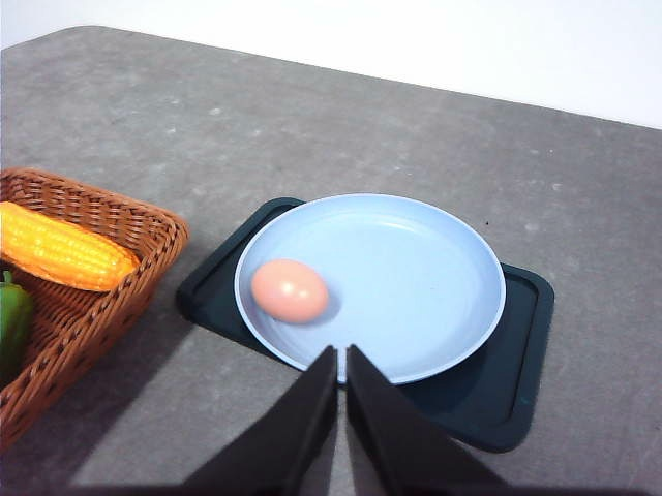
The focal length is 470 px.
The plate at (x=415, y=281), compared to the basket at (x=77, y=324), appears on the right side in the image.
Which way the plate at (x=415, y=281) moves to reach the egg, left or right in the image: left.
With the green pepper as the reference, the plate at (x=415, y=281) lies to the right in the picture.
